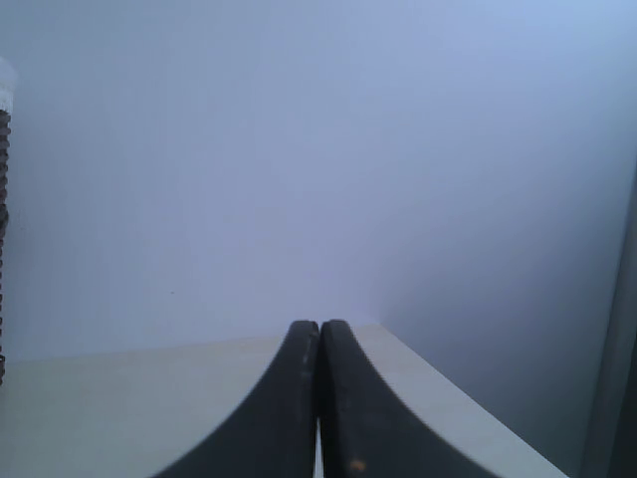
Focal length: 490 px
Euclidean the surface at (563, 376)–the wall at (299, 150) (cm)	67
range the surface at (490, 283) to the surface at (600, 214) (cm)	24
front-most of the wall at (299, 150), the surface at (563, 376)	wall at (299, 150)
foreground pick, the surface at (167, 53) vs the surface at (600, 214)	surface at (167, 53)
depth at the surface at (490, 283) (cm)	83
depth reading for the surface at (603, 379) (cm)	93
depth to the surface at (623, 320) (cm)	90
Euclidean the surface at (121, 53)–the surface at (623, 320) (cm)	93
